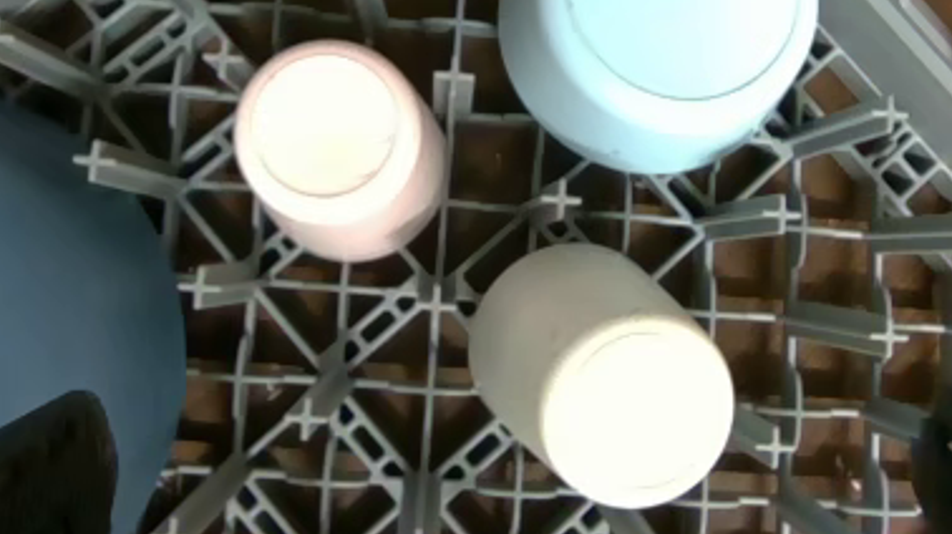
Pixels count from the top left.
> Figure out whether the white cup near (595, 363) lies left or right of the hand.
Right
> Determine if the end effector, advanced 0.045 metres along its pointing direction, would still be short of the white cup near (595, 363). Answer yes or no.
Yes
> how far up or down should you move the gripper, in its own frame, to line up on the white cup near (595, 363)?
Down by 0.074 metres
